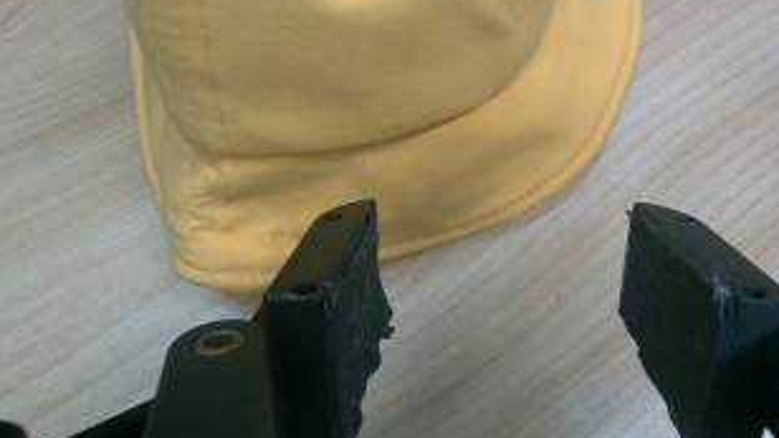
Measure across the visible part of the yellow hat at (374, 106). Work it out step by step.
True span: about 16.2 cm
Edges: (137, 106), (618, 106)
Span in pixels = 618 - 137 = 481 px
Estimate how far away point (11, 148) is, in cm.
19.0
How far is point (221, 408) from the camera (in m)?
0.060
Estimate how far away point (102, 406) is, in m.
0.157
